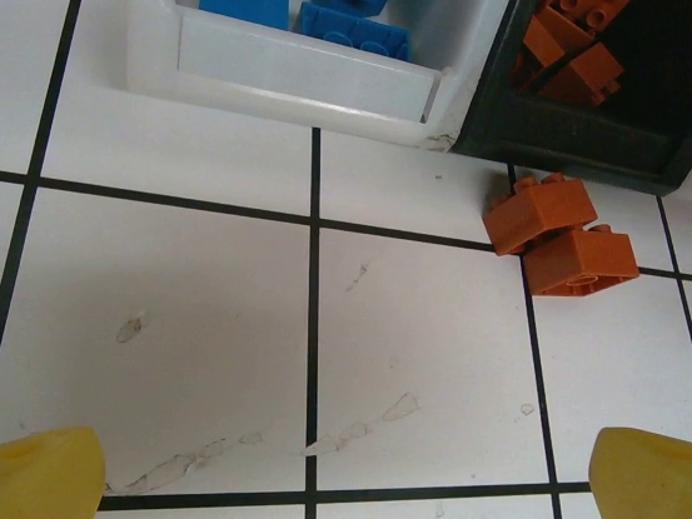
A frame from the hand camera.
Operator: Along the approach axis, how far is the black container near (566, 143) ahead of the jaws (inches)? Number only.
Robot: 5.5
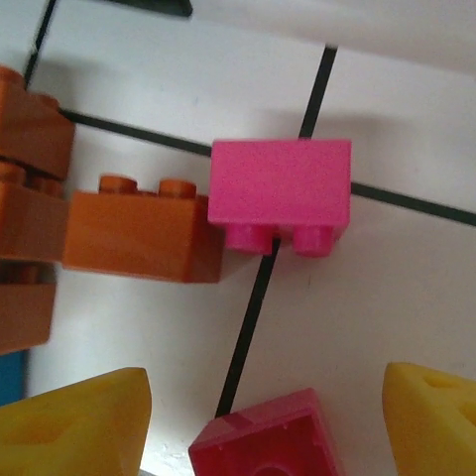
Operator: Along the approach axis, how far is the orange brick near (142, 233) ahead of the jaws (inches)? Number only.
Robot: 0.5
